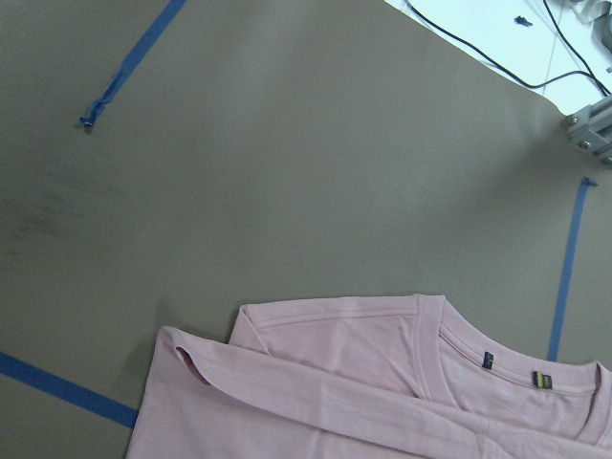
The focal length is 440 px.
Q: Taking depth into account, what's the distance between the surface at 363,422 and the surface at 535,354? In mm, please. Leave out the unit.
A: 161
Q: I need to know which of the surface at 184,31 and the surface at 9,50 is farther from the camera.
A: surface at 184,31
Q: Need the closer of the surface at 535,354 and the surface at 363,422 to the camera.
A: surface at 363,422
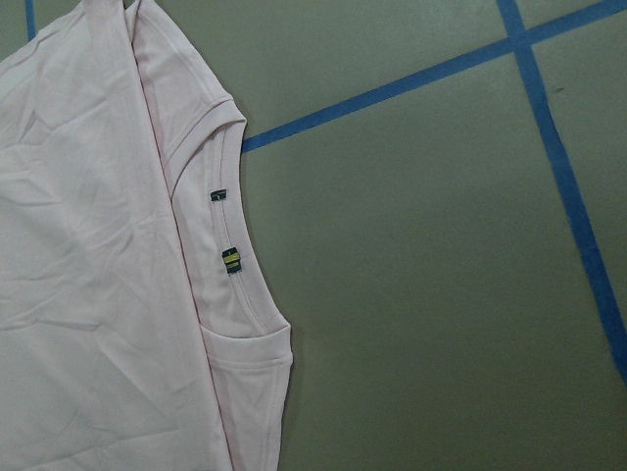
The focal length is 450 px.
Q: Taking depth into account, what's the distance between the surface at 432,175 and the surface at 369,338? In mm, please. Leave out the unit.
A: 110
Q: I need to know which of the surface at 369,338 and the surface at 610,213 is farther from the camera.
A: surface at 369,338
